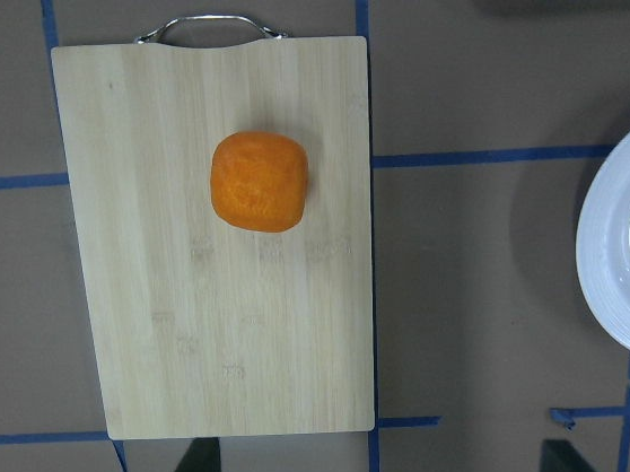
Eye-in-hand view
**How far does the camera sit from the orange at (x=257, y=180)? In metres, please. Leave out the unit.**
0.356

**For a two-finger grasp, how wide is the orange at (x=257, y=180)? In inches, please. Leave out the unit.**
2.7

